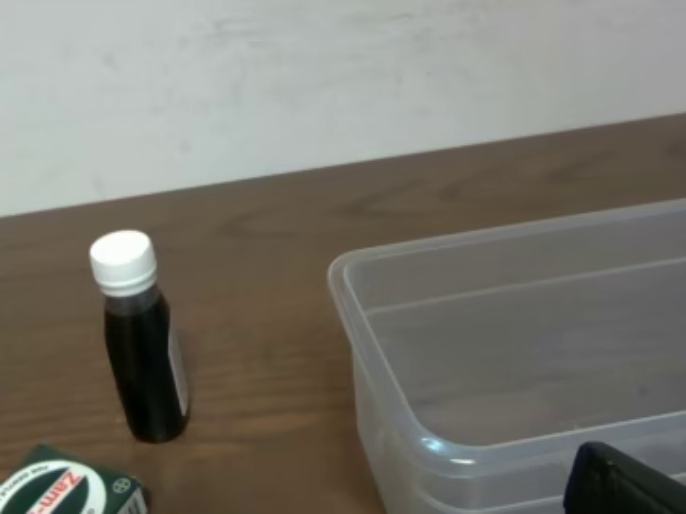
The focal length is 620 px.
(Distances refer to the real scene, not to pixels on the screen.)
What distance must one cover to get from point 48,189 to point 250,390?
0.340m

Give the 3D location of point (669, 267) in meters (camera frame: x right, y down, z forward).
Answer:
(0.177, 0.006, 0.360)

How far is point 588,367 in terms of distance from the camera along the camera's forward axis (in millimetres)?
376

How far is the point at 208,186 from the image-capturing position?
2.004 feet

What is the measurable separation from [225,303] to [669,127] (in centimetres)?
54.2

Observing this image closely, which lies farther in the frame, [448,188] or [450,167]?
[450,167]

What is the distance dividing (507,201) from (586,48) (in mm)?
204

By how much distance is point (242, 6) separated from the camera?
543mm

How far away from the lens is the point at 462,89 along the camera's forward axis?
63.9cm

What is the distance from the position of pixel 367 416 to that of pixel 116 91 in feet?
1.321

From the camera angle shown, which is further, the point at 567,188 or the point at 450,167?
the point at 450,167

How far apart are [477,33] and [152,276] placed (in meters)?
0.447

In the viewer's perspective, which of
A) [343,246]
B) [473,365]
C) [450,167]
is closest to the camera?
[473,365]

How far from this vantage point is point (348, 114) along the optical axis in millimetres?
620

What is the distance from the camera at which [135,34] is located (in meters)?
0.527

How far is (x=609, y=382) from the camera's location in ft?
1.209

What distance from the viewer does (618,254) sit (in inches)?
13.65

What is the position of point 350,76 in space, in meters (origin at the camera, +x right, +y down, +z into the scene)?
(0.005, -0.174, 0.601)

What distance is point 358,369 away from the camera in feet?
0.949

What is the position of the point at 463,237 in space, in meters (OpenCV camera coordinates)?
(0.060, -0.010, 0.321)

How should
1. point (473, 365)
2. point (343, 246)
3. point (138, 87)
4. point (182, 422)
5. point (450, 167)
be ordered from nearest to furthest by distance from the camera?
point (182, 422)
point (473, 365)
point (343, 246)
point (138, 87)
point (450, 167)

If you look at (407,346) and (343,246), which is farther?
(343,246)

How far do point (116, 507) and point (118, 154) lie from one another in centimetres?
39.0
